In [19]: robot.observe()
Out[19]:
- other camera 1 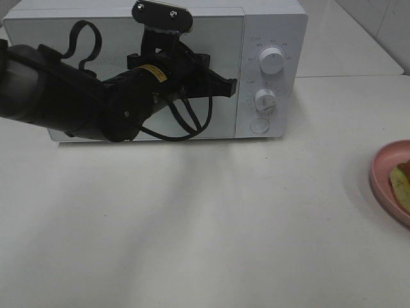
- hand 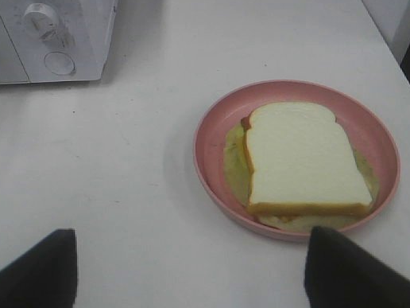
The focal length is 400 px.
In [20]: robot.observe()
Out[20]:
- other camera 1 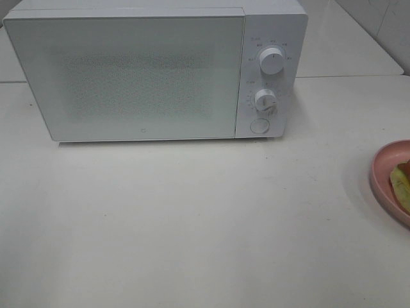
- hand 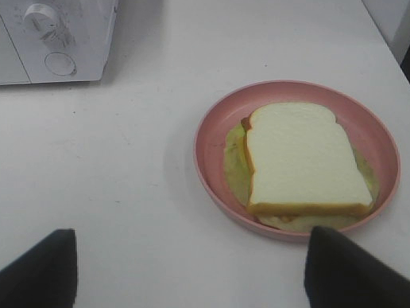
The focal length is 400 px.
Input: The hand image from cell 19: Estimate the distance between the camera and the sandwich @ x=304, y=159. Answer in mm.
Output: The sandwich @ x=304, y=159 is at a depth of 381 mm.
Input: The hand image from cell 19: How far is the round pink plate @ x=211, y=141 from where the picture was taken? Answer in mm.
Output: The round pink plate @ x=211, y=141 is at a depth of 449 mm.
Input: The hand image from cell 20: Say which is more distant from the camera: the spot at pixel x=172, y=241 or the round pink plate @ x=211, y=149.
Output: Comparing the spot at pixel x=172, y=241 with the round pink plate @ x=211, y=149, the object at greater depth is the round pink plate @ x=211, y=149.
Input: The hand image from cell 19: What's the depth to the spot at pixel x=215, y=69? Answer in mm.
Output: The camera sees the spot at pixel x=215, y=69 at a depth of 552 mm.
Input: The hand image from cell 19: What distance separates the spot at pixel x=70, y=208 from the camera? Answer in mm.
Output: The distance between the lens and the spot at pixel x=70, y=208 is 412 mm.
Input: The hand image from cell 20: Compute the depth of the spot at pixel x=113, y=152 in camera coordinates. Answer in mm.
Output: The spot at pixel x=113, y=152 lies at roughly 460 mm from the camera.
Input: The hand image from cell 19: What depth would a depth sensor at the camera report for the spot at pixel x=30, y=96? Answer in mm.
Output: Measured from the camera, the spot at pixel x=30, y=96 is 523 mm away.
